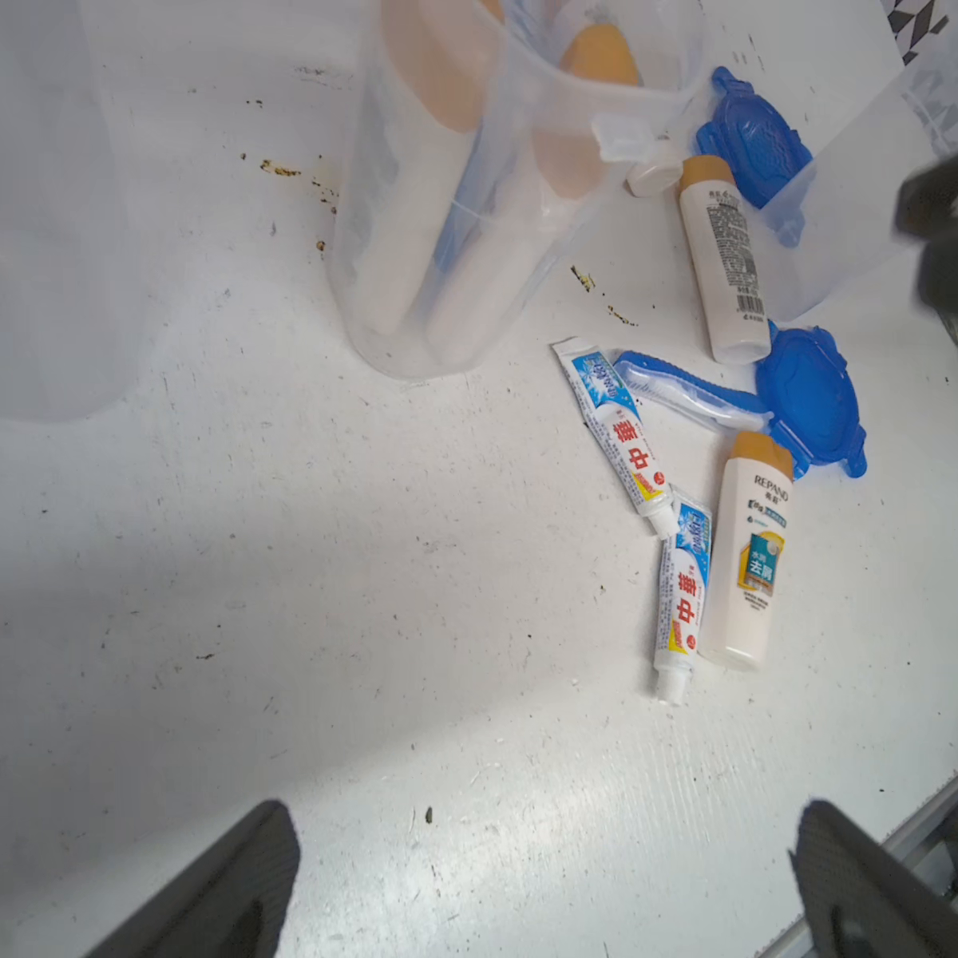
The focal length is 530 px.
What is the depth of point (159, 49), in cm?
21.6
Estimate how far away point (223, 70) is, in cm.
22.7
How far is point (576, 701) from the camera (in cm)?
23.6
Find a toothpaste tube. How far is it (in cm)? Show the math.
Location: (608, 407)
Endpoints: (577, 338), (666, 539)
Size in pixels = √((666 − 577)² + (539 − 338)²) = 220 px
Real size ≈ 10.7 cm
Distance = focal length × real size / size in pixels = 530 × 10.7 / 220 = 25.8 cm
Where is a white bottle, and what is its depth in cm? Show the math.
Location: (714, 211)
Endpoints: (704, 155), (749, 361)
Size in pixels = √((749 − 704)² + (361 − 155)²) = 211 px
Real size ≈ 12.8 cm
Distance = focal length × real size / size in pixels = 530 × 12.8 / 211 = 32.2 cm
